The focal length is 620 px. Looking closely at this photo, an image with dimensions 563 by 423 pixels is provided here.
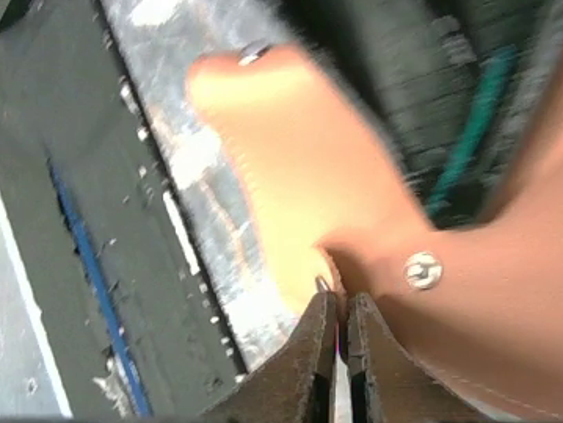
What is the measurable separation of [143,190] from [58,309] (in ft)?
0.280

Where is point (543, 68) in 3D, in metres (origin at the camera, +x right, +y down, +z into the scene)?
(0.043, -0.024, 0.097)

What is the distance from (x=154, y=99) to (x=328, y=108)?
0.112 meters

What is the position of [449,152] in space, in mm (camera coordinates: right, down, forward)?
(32, -11, 115)

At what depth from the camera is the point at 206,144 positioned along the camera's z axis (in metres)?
0.210

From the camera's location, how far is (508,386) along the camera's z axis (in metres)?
0.125

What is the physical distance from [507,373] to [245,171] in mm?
78

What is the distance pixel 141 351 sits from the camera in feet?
0.798

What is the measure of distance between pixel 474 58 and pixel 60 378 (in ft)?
0.818

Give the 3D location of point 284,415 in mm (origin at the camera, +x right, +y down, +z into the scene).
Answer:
(0, 26, 78)

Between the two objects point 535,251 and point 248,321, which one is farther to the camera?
point 248,321

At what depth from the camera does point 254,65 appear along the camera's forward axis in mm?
137

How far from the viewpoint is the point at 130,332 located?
24.9 cm

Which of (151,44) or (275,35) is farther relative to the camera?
(151,44)

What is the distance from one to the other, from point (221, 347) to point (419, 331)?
9.3cm

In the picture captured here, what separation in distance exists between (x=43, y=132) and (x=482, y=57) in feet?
0.749

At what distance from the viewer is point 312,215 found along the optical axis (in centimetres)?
14.8

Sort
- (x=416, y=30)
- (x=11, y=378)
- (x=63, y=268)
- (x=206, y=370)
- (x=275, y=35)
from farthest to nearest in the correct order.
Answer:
(x=11, y=378), (x=63, y=268), (x=206, y=370), (x=275, y=35), (x=416, y=30)

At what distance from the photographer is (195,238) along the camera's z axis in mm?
218

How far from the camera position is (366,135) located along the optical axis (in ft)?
0.434

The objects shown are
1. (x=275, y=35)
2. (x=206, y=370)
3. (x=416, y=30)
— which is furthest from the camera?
(x=206, y=370)

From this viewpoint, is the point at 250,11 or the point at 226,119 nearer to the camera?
the point at 226,119

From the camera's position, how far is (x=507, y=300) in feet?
0.401
